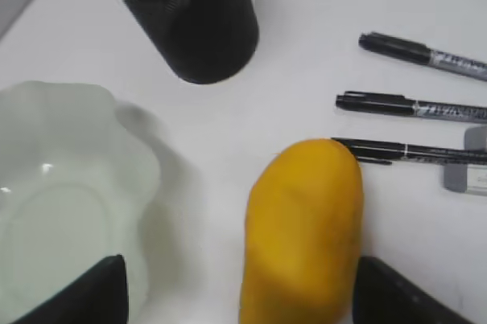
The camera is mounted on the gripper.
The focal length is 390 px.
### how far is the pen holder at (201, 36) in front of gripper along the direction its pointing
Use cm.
18

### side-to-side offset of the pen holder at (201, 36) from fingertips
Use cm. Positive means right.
-2

